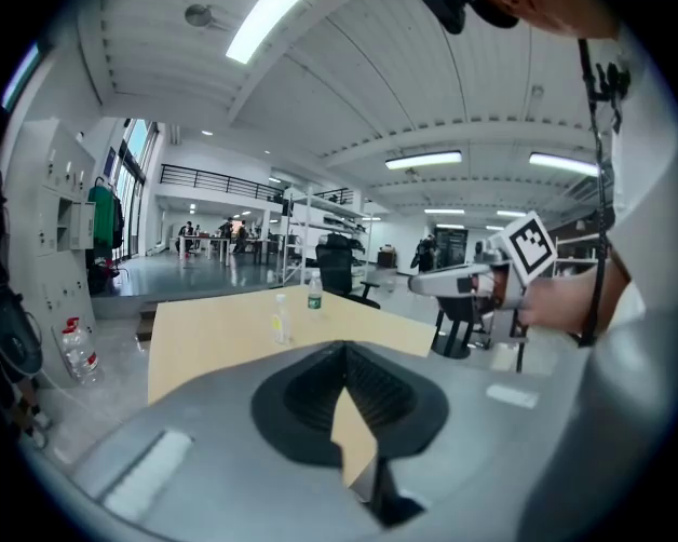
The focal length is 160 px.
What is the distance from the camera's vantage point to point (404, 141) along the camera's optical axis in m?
1.78

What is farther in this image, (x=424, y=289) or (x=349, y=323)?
(x=349, y=323)

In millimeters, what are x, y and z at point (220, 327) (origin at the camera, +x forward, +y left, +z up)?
(536, 458, -225)

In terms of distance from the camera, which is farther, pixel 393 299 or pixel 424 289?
pixel 393 299

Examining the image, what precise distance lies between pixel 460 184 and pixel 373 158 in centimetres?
198.4

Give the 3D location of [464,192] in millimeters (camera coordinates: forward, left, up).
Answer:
(3261, -3203, 1958)

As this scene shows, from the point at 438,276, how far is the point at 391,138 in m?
2.59

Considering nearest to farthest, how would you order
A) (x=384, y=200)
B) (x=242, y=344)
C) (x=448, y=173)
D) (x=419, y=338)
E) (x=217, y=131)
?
(x=242, y=344) → (x=419, y=338) → (x=217, y=131) → (x=448, y=173) → (x=384, y=200)

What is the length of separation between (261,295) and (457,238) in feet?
21.30

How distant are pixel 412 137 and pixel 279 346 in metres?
2.65

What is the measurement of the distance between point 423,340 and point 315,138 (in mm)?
2975

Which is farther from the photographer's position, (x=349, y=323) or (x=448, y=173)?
(x=448, y=173)

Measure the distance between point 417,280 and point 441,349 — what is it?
197.6 cm

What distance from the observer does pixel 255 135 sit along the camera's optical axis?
6.032 ft

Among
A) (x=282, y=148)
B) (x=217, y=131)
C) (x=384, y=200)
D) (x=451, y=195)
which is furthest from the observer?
(x=384, y=200)

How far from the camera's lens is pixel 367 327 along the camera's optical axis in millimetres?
701

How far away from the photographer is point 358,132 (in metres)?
1.92

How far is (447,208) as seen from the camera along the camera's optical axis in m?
3.94

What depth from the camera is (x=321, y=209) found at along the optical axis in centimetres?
319.6

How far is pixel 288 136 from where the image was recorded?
210.2 cm

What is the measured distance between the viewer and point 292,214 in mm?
2701

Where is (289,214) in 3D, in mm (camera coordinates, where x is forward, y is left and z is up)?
(2661, 855, 984)

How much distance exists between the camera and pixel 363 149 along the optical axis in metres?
2.20
